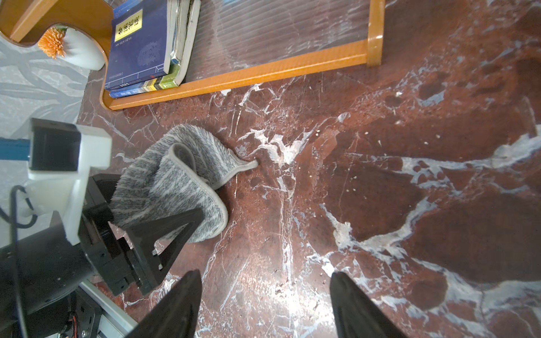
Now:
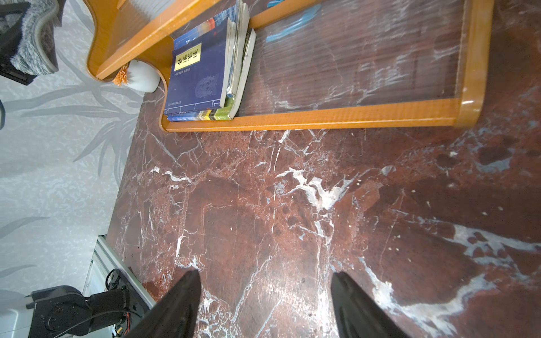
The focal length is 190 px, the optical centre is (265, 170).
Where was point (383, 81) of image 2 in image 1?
[336, 34]
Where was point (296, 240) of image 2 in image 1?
[260, 199]
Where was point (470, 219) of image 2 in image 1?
[414, 150]
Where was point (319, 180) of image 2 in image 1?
[280, 136]
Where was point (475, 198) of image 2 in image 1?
[418, 130]
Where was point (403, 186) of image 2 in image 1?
[357, 129]
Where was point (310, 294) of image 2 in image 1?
[275, 250]
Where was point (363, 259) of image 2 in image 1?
[324, 205]
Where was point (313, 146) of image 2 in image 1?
[273, 104]
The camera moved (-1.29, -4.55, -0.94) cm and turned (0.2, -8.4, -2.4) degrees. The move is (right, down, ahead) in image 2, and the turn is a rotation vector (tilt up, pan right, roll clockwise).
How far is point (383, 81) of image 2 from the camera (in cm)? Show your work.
In image 1: (336, 34)
Lens distortion: small, but non-square pixels can throw off triangulation
Depth by eye ≈ 20.5 cm
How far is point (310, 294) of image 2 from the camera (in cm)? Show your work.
In image 1: (275, 250)
Lens distortion: small, but non-square pixels can throw off triangulation
Depth by eye ≈ 20.8 cm
